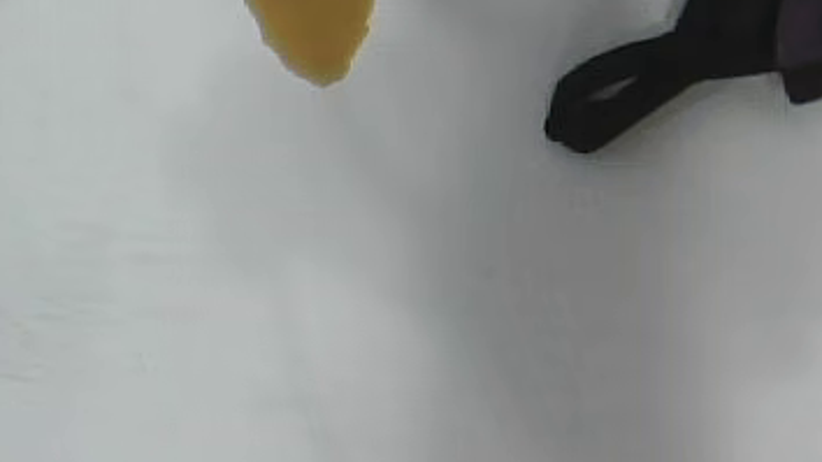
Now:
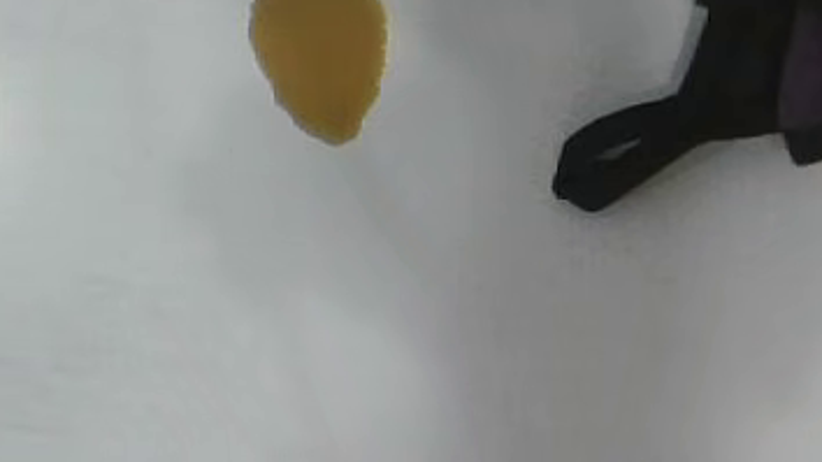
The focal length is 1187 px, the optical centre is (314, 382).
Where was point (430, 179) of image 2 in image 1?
[420, 121]
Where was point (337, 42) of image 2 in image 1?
out of view
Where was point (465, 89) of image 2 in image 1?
[456, 28]
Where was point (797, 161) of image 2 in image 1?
[794, 101]
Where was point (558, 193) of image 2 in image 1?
[550, 135]
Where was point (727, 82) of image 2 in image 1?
[725, 19]
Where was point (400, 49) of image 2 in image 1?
out of view
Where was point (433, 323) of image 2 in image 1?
[421, 269]
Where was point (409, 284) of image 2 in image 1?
[398, 229]
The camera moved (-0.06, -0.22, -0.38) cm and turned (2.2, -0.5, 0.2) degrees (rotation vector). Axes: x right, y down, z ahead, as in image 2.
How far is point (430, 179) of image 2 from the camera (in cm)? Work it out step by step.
Same point in image 1: (420, 121)
Lens distortion: small
Without the rotation = (420, 121) rotated by (-2.2, 0.5, -0.2) degrees = (429, 168)
Parallax in y = 168 − 179 = -11 px
Pixels from centre = 168 − 382 = -214 px
Depth = (focal length × move down − pixels from centre × move ahead) / parallax = (1187 × (-0.22) − (-214) × (-0.38)) / (-11) = (-261.14 − 81.32) / (-11) = -342.46 / (-11) = 31.1 cm
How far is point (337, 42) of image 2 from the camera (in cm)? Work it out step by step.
Same point in image 1: out of view, so can't triangulate
Depth by eye ≈ 32.5 cm
